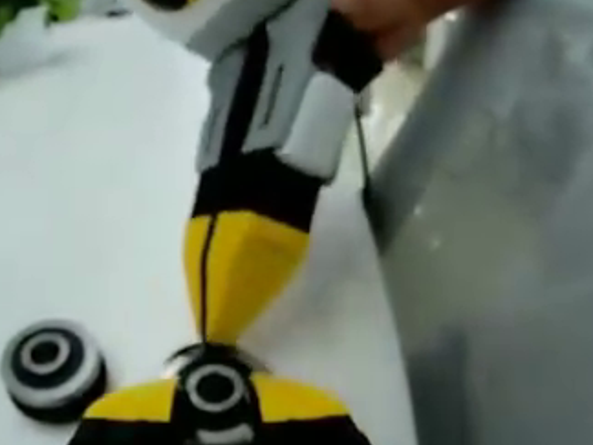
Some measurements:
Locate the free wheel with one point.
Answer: 53,363
